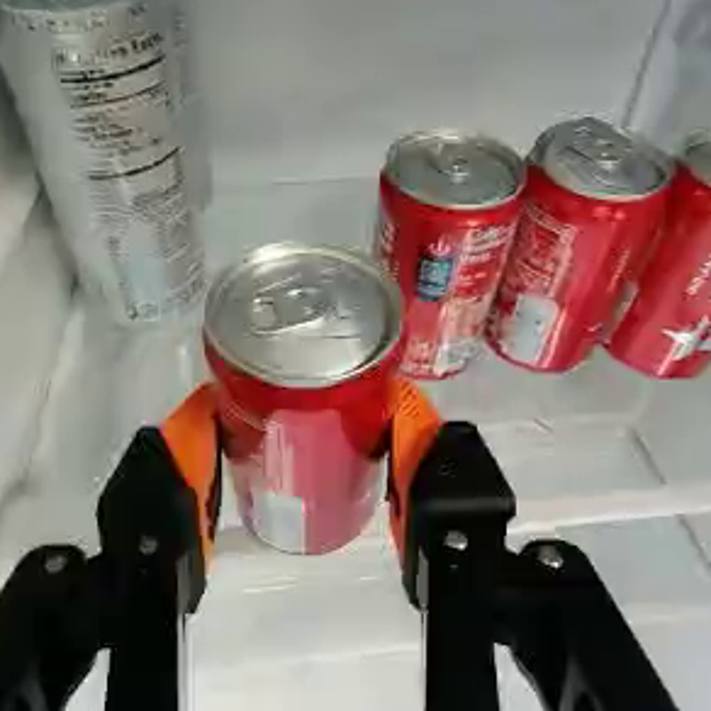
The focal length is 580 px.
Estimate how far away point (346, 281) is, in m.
0.130
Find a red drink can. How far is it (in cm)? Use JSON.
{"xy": [600, 178], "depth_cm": 21.9}
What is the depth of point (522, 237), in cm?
23.9
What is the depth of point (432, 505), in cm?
12.4
